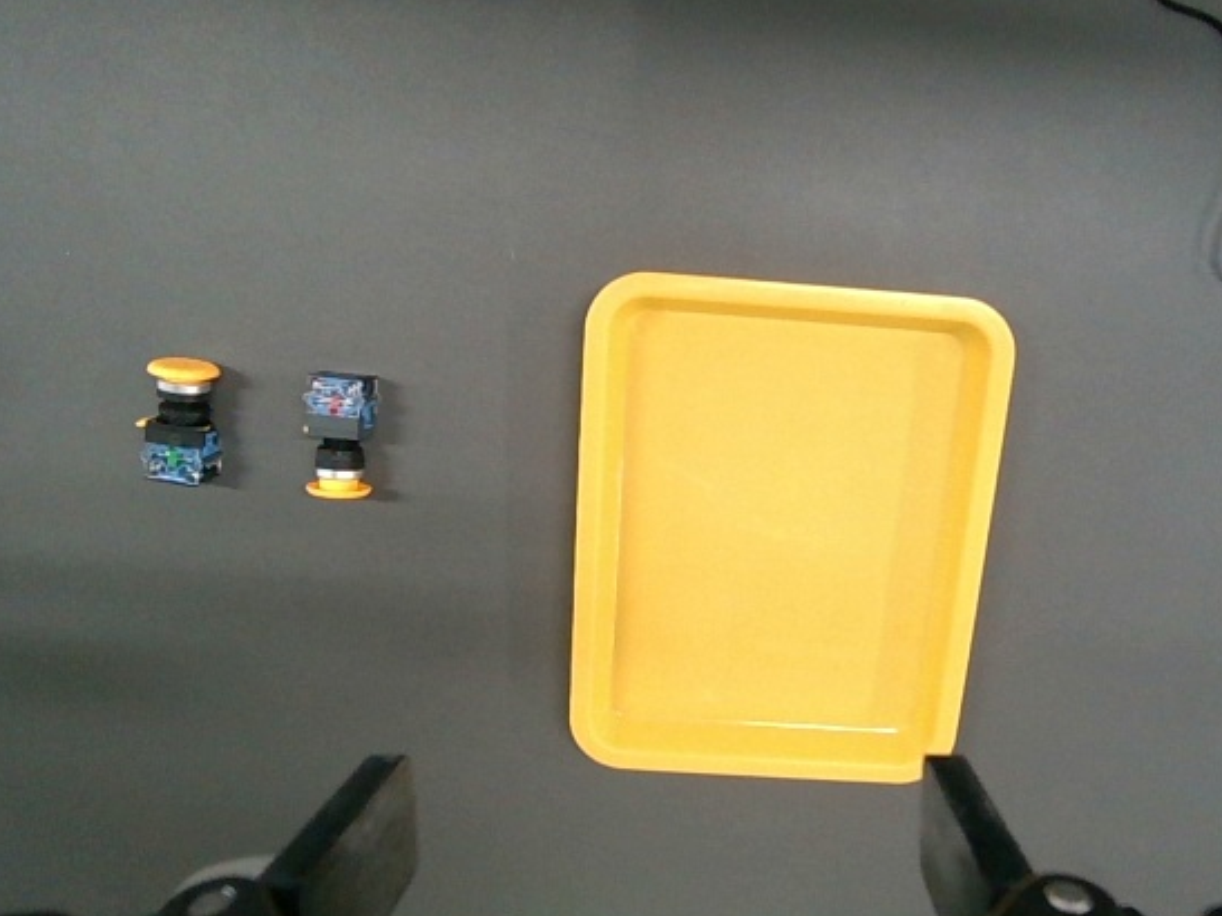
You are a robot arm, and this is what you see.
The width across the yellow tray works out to 261 mm.
